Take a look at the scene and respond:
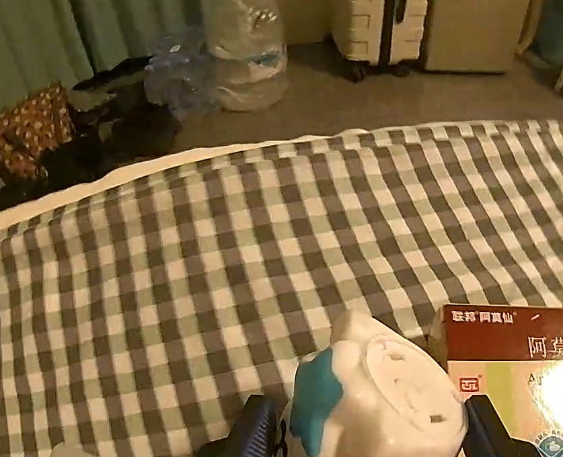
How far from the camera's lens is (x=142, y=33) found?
1582mm

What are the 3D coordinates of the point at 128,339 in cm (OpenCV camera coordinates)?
(-7.0, 4.6, 17.2)

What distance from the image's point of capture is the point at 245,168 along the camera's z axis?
0.209m

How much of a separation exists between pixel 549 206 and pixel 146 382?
0.218m

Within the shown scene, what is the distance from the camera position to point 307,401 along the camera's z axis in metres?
0.101

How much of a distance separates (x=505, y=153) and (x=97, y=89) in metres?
1.732

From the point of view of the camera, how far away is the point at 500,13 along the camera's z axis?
1212 mm

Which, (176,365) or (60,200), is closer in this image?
(176,365)

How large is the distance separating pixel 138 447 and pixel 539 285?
192 mm

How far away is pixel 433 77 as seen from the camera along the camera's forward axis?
1409 millimetres

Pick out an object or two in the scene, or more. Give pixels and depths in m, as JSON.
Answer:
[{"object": "bed", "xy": [180, 277], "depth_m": 0.186}, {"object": "grey-and-white checked cloth", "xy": [315, 242], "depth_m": 0.187}, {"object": "white toy", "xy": [375, 432], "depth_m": 0.085}]

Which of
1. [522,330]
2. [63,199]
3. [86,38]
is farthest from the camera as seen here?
[86,38]

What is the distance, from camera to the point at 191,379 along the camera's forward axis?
0.158 m

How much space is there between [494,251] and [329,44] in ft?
5.258

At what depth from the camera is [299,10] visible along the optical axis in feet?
5.043

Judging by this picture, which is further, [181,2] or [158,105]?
[181,2]

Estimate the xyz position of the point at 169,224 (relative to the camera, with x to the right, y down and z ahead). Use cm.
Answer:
(-5.5, -0.3, 20.0)

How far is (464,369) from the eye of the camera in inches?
5.00
